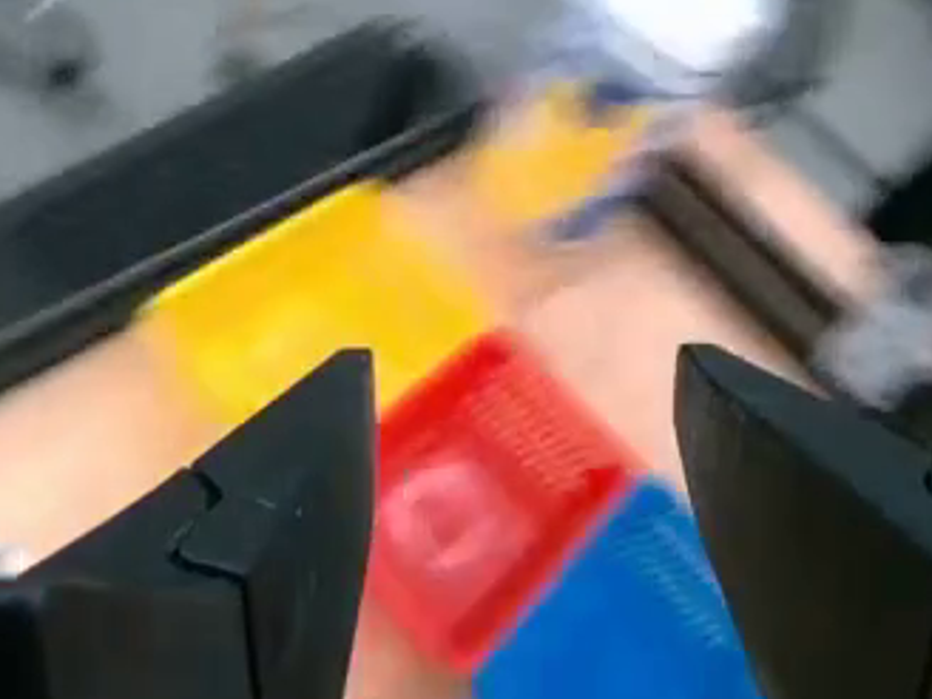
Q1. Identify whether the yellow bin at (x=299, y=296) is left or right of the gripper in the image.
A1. left

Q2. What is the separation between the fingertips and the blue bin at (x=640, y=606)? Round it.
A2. 44 cm

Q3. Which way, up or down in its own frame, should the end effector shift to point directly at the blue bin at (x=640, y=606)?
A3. down

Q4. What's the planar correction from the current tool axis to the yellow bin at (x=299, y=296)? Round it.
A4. left by 9 cm, down by 17 cm

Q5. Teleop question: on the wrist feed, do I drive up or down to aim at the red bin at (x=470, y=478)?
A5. down

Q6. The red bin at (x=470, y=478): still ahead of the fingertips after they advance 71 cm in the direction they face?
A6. no

